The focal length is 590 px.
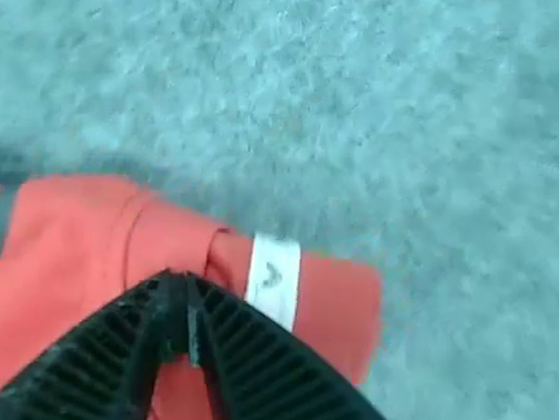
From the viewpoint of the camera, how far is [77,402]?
0.297 feet

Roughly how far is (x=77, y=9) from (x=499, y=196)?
4.80 inches

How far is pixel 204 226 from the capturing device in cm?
13.8

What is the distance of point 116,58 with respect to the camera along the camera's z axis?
13.6 cm

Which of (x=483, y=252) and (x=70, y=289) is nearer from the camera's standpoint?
(x=70, y=289)

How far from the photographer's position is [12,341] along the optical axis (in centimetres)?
13.2

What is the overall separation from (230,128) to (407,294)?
7.1 centimetres

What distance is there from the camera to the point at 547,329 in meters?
0.19

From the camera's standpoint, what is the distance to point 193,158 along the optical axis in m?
0.15

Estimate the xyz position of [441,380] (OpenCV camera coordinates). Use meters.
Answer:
(0.049, 0.052, 0.185)

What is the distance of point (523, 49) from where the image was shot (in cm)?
16.1

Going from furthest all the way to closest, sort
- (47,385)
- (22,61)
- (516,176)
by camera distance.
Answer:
(516,176) > (22,61) > (47,385)

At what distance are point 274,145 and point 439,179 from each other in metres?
0.05

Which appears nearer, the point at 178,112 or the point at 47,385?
the point at 47,385

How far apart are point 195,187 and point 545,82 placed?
0.10 metres

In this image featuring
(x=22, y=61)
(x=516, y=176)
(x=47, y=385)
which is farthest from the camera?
(x=516, y=176)

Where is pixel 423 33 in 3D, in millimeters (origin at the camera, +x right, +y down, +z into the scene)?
(36, -44, 153)

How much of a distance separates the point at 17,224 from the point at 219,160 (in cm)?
5.1

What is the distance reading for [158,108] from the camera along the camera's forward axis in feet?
0.46

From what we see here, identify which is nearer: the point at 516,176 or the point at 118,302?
the point at 118,302

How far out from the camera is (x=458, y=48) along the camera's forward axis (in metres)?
0.16

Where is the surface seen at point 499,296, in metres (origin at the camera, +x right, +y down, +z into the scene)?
(0.064, 0.025, 0.181)

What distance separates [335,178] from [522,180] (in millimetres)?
54
